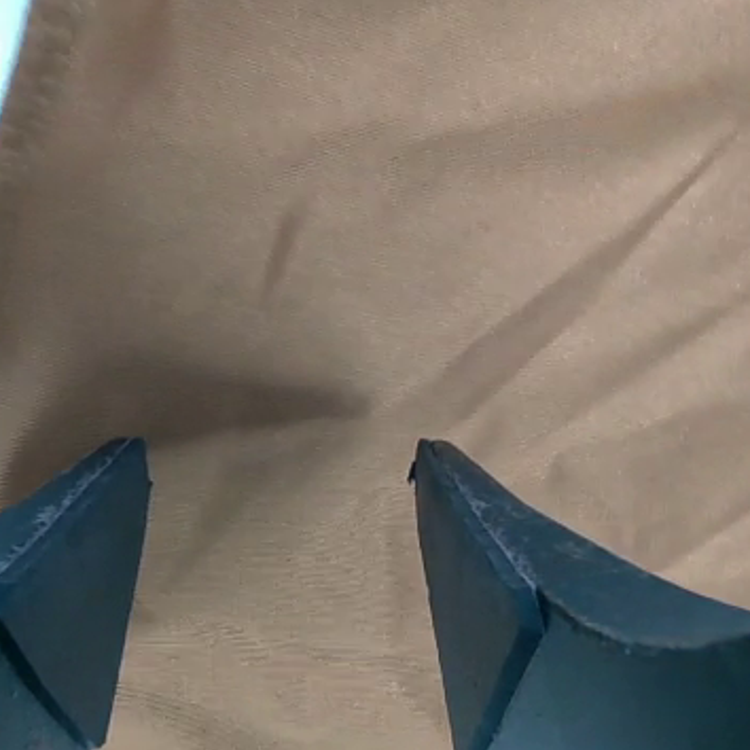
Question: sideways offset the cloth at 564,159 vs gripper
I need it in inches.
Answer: From here, 2.1 inches right.

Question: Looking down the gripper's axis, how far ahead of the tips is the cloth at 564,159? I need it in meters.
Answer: 0.048 meters.

